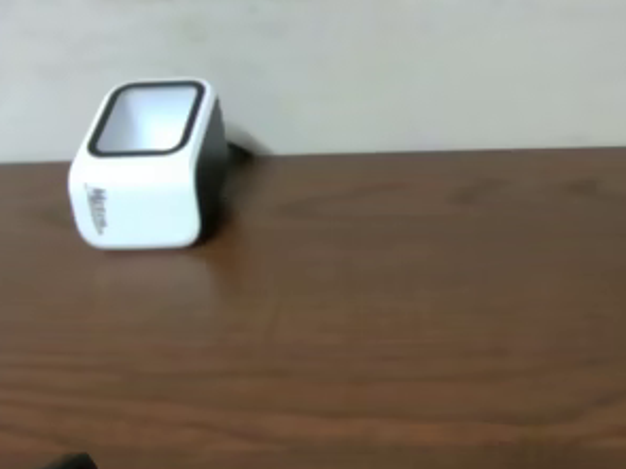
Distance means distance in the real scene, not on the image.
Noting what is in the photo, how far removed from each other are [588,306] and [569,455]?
0.385 feet

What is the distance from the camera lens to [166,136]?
0.498 m

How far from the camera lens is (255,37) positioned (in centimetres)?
57.8

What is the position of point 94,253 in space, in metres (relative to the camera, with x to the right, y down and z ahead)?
(-0.150, 0.014, 0.520)

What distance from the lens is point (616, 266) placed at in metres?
0.415

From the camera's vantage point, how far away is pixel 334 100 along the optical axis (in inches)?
23.32

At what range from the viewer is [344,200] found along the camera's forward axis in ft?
1.786

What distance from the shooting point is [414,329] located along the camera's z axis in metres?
0.391

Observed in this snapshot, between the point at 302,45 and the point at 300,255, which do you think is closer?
the point at 300,255

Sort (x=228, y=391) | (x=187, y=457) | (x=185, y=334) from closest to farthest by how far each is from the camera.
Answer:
1. (x=187, y=457)
2. (x=228, y=391)
3. (x=185, y=334)

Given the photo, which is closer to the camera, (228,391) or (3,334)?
(228,391)

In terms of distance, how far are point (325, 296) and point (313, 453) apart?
0.128 m

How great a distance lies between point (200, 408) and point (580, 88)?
1.290 ft

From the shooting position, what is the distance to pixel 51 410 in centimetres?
37.6

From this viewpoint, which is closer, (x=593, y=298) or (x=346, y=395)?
(x=346, y=395)

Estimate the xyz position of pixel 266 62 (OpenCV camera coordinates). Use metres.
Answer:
(-0.035, -0.141, 0.588)

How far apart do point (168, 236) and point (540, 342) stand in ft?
0.856

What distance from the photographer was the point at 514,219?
48.4 cm

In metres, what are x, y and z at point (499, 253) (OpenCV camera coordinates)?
(0.126, 0.013, 0.449)

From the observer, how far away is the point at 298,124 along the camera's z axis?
24.04 inches

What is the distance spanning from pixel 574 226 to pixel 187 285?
266 mm

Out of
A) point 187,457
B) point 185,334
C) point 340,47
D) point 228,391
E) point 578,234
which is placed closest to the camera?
point 187,457

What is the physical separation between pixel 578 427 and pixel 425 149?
337 mm
